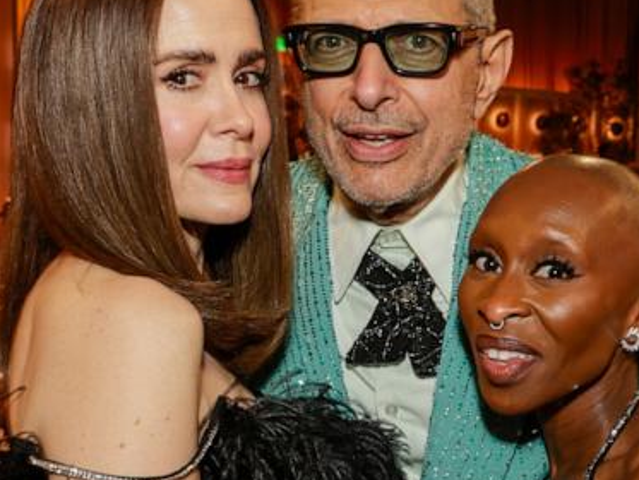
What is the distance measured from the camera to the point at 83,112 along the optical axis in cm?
140

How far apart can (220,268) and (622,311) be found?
0.55 meters

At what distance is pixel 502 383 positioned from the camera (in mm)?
1425

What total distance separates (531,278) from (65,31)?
1.81 feet

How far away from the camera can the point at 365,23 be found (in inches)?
68.2

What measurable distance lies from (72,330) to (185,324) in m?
0.11

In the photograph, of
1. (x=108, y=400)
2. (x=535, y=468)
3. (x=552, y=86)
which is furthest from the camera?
(x=552, y=86)

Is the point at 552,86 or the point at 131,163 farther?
the point at 552,86

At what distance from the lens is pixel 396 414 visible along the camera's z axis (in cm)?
176

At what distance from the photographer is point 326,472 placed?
4.89 feet

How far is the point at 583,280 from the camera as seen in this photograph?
140cm

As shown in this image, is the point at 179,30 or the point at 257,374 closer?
the point at 179,30

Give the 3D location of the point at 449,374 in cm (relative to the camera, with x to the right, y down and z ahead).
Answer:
(16, 17, 168)

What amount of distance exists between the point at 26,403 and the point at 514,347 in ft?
1.66

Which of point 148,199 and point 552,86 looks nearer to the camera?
point 148,199

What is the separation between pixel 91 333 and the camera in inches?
51.0

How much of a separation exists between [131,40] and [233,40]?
5.1 inches

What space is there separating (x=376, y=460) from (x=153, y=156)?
0.45m

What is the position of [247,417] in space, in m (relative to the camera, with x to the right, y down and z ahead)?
(-0.08, 0.19, 1.45)

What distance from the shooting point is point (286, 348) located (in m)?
1.79

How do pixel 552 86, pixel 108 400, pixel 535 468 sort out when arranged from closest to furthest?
pixel 108 400 < pixel 535 468 < pixel 552 86

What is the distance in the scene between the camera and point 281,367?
5.86 feet

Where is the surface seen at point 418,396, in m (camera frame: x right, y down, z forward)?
(0.13, 0.21, 1.74)
